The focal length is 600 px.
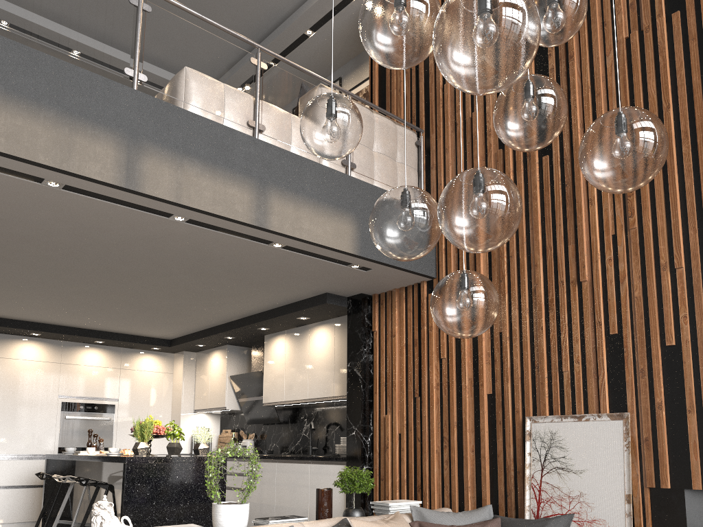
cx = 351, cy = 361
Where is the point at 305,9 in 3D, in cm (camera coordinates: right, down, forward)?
(-48, -368, 628)

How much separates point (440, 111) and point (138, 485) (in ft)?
13.1

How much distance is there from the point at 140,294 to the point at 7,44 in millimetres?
2791

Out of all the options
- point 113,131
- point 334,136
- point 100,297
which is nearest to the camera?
point 334,136

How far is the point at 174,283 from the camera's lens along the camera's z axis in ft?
17.2

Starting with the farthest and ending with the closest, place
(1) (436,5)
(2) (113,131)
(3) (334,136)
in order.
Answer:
(2) (113,131), (3) (334,136), (1) (436,5)

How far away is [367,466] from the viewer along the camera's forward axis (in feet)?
17.6

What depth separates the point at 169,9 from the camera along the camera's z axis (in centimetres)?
655

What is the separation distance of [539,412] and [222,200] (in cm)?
255

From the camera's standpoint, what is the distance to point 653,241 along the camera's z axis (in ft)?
12.2

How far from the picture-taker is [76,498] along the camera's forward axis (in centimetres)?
642

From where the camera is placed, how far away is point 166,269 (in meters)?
4.84

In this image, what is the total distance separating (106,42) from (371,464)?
3.73 meters

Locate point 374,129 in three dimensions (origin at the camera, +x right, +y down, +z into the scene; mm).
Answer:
(185, -1869, 4839)

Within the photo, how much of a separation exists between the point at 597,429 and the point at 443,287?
2285 mm

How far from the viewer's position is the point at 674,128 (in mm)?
3696

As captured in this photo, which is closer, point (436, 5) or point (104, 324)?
point (436, 5)

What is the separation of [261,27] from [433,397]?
4.82m

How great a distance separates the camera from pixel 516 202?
1.64m

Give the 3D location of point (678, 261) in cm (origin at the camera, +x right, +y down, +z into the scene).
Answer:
(194, -59, 357)

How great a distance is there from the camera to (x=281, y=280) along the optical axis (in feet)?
16.9

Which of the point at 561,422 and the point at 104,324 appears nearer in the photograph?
the point at 561,422
